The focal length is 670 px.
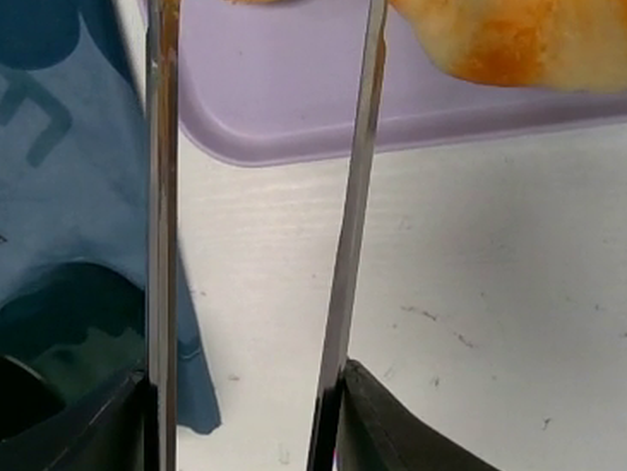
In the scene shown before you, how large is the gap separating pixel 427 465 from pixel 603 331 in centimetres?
21.5

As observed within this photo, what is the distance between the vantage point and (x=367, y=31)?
0.24 m

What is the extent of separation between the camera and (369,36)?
24.5 centimetres

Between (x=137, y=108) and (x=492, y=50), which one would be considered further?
(x=137, y=108)

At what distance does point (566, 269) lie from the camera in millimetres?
268

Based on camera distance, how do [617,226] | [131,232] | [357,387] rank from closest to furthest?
[357,387] < [617,226] < [131,232]

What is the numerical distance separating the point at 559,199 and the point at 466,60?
7.4 cm

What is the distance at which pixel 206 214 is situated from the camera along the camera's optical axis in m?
0.30

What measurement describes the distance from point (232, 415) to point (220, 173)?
5.18 inches

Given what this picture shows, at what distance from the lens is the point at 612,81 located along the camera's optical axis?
0.21 m

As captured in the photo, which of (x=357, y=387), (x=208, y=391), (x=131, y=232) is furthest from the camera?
(x=208, y=391)

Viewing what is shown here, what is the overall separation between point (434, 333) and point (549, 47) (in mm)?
135

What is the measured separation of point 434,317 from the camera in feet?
0.95

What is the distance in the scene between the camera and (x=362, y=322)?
301mm

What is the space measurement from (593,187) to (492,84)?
0.201ft

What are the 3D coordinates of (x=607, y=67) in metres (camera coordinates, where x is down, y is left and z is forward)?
(-0.048, -0.084, 0.201)

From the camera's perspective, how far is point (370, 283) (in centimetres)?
29.2

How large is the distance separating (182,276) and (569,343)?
173mm

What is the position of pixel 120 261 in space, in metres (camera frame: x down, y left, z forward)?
(0.012, 0.092, 0.316)

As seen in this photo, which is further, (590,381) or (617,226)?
(590,381)

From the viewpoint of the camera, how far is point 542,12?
0.19 meters

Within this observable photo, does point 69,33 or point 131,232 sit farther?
point 131,232

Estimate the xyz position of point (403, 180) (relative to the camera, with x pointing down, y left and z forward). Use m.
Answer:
(-0.021, -0.035, 0.271)
